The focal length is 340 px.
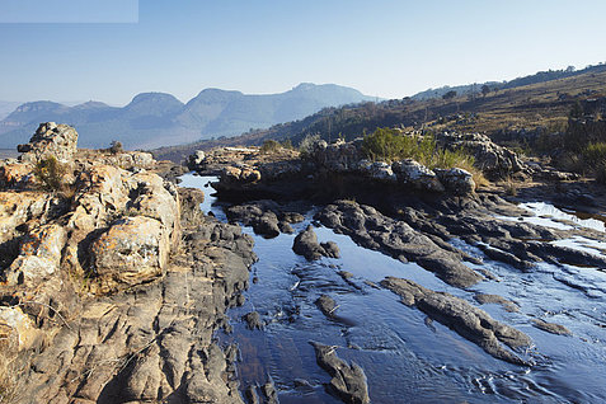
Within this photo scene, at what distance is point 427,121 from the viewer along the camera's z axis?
6883cm

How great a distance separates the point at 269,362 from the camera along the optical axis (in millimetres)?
6129

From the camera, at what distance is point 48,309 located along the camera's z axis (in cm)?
570

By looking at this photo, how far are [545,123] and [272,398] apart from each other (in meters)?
44.4

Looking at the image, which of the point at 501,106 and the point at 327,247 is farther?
the point at 501,106

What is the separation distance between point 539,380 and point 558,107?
198ft

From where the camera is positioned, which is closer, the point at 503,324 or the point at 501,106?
the point at 503,324

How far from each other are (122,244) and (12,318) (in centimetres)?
237

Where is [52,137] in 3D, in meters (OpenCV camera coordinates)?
(-12.84, -3.36, 18.17)

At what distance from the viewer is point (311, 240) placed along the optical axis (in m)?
11.8

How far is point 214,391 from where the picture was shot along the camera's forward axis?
5028 mm

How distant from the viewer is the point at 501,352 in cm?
577

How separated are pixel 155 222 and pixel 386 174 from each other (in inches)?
428

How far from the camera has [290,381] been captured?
5630 millimetres

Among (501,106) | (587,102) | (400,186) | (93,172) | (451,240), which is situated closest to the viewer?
(93,172)

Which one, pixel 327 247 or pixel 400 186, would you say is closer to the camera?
pixel 327 247

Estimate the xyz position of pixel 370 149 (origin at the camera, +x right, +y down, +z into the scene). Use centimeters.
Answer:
(390, -304, 1883)

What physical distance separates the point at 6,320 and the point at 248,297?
4558 mm

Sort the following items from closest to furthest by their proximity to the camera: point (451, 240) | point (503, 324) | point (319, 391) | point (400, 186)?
point (319, 391)
point (503, 324)
point (451, 240)
point (400, 186)

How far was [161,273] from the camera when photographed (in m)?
7.98

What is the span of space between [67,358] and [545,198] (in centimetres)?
1691

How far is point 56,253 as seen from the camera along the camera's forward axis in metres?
6.72

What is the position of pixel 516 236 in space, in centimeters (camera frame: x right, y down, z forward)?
(700, 114, 1054)
